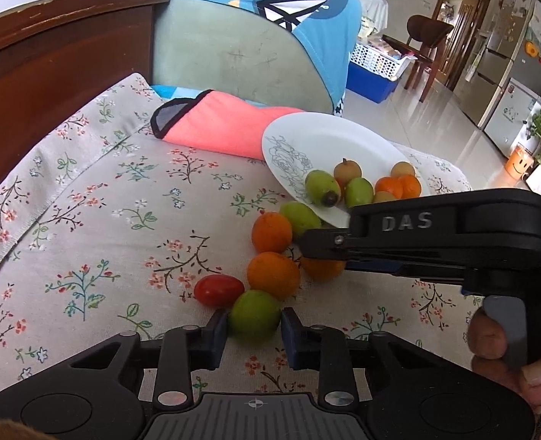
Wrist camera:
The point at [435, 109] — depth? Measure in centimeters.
Roughly 213.6 centimeters.
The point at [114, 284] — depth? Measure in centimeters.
Roughly 16.6 centimeters.
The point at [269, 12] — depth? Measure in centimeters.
Roughly 33.5 centimeters.
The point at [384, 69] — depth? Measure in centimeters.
Roughly 146.1 centimeters.
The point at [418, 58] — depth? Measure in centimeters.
Roughly 181.4 centimeters.
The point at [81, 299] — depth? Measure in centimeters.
Roughly 15.3 centimeters.
